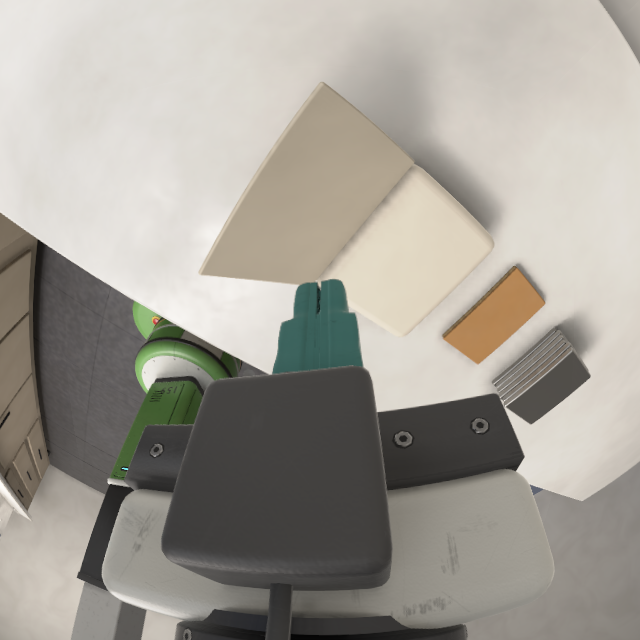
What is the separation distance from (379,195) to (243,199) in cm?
12.7

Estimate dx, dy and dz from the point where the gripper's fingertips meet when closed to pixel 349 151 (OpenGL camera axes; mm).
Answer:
(19, 113, -51)

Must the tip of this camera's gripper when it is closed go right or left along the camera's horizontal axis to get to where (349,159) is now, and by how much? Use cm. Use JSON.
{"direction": "right", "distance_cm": 2.0}

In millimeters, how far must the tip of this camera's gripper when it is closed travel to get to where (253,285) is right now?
245

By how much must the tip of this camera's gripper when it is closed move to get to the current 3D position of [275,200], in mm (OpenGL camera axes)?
(-33, 75, -54)

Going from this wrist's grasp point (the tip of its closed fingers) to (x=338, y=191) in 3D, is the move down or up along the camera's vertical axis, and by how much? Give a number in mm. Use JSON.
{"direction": "up", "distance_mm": 92}

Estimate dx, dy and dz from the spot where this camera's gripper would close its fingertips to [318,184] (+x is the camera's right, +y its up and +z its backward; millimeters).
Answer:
(-3, 91, -63)

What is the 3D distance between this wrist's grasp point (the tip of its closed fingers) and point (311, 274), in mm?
157

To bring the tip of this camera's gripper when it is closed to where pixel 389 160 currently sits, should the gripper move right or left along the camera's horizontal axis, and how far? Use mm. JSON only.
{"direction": "right", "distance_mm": 54}

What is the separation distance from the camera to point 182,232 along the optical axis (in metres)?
0.345

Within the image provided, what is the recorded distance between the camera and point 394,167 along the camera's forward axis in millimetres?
246

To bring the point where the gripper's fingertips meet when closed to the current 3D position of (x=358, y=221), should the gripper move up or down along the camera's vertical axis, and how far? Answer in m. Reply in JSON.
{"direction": "up", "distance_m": 0.082}

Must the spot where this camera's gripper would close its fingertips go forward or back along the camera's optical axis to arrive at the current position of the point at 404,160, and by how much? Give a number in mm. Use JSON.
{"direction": "forward", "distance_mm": 86}

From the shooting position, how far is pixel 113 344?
64.71 inches

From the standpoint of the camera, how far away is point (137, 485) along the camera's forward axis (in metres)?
0.064

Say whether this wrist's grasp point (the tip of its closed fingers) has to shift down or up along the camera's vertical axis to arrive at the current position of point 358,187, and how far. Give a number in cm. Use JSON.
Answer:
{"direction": "up", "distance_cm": 10.0}

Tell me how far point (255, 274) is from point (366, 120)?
0.150m

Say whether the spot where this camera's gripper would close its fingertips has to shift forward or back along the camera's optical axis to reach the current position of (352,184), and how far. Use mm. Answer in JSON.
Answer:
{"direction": "forward", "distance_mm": 81}

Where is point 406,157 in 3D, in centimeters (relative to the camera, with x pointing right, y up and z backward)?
(7.3, 13.7, -24.2)

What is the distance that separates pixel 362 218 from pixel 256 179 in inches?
4.77
